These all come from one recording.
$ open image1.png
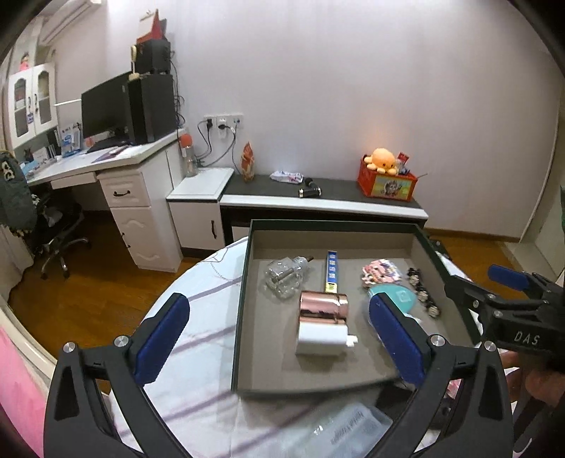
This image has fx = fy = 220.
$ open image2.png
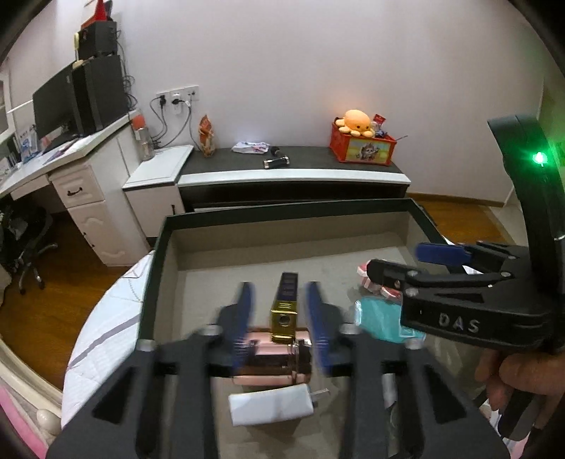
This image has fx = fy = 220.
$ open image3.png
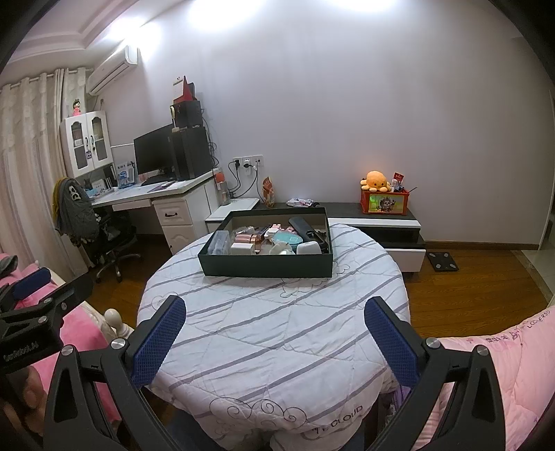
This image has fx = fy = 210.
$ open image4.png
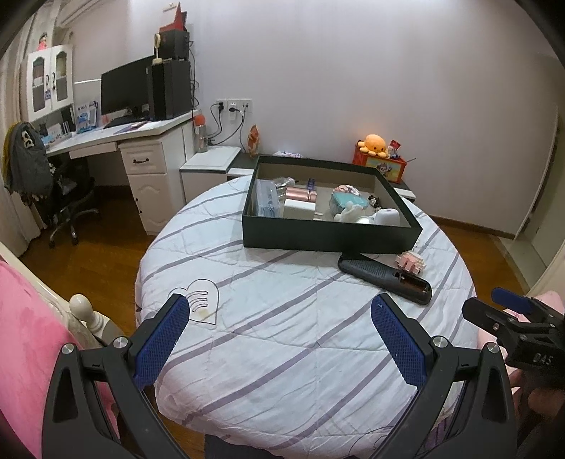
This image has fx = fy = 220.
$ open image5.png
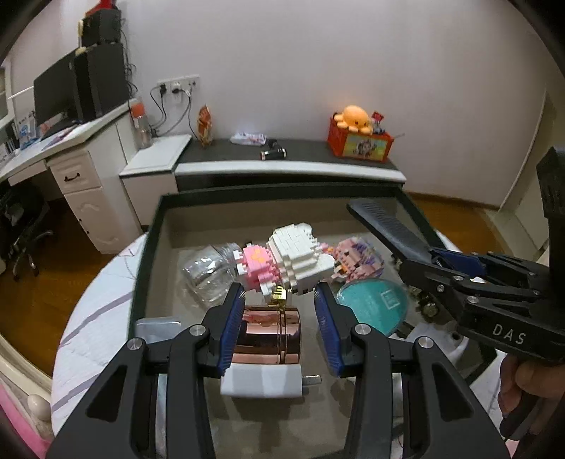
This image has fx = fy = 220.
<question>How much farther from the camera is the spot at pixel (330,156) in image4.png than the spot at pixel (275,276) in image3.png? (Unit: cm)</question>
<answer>106.0</answer>
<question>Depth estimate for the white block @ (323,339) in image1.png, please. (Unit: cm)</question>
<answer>18.9</answer>
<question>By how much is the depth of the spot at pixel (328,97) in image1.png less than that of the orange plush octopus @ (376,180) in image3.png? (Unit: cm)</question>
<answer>19.6</answer>
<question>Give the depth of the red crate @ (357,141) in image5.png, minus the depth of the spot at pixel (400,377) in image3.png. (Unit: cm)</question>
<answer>94.3</answer>
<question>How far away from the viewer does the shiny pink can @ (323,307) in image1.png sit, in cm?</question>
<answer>21.3</answer>
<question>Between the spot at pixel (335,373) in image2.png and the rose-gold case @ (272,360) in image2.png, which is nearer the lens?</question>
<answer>spot at pixel (335,373) in image2.png</answer>
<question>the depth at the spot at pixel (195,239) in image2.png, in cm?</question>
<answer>21.2</answer>
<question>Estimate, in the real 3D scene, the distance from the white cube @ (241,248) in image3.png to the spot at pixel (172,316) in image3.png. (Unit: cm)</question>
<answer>37.9</answer>
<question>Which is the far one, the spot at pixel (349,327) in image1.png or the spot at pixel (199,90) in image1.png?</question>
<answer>spot at pixel (199,90) in image1.png</answer>
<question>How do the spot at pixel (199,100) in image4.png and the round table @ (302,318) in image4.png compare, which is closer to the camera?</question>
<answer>round table @ (302,318) in image4.png</answer>
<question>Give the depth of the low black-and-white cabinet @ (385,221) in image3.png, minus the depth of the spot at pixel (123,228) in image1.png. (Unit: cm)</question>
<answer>25.3</answer>
